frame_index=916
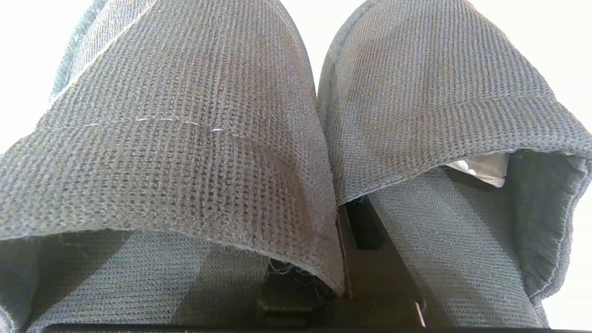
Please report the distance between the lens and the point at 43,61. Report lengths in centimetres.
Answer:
42 cm
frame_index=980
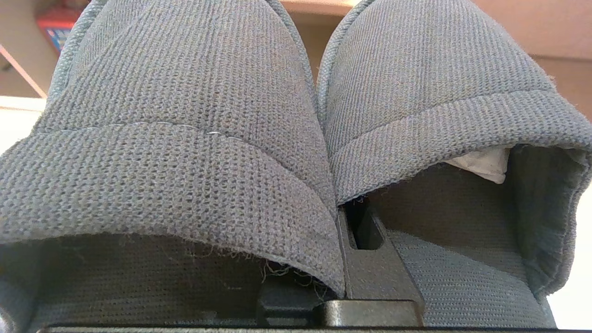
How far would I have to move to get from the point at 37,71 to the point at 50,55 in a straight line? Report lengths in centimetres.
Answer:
6 cm
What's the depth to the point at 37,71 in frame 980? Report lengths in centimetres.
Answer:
72 cm
